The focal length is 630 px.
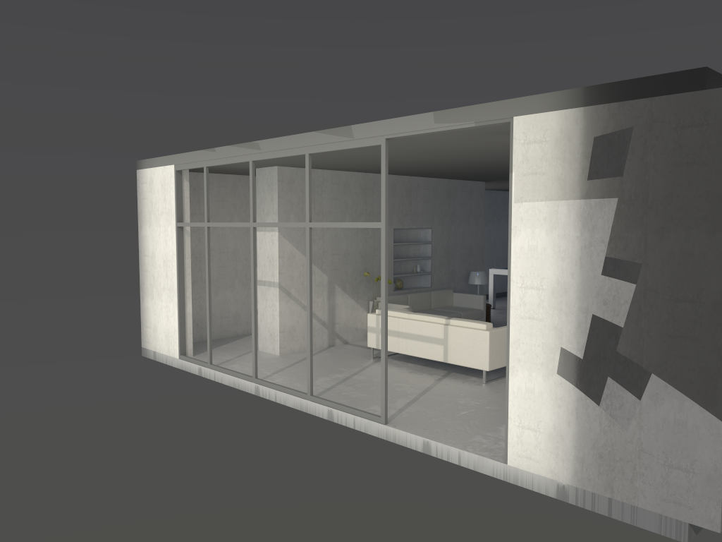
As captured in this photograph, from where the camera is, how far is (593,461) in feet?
13.4

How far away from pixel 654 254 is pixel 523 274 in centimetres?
91

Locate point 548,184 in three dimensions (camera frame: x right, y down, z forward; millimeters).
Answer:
(1265, -582, 4210)

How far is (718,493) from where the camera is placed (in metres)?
3.55

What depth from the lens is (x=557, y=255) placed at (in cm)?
419

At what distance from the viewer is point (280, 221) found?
823cm

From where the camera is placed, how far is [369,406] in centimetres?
604

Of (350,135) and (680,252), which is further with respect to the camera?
(350,135)

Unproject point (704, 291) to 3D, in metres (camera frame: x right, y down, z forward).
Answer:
(1.95, 0.12, 3.55)

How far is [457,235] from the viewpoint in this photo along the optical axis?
10863mm

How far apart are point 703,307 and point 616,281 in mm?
517

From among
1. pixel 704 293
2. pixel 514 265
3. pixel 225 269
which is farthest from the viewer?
pixel 225 269

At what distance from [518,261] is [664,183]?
109cm

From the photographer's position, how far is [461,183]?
10.9 metres

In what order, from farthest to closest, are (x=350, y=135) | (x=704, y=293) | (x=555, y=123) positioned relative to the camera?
(x=350, y=135), (x=555, y=123), (x=704, y=293)

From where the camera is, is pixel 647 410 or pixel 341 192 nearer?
pixel 647 410

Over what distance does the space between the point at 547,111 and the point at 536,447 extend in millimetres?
2318

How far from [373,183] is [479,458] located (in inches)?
214

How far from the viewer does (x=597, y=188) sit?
397 cm

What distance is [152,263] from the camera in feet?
28.0

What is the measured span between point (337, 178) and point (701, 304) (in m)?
5.97

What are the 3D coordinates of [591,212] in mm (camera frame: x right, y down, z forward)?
(1475, -373, 4006)

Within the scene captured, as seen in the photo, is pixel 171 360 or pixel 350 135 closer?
pixel 350 135
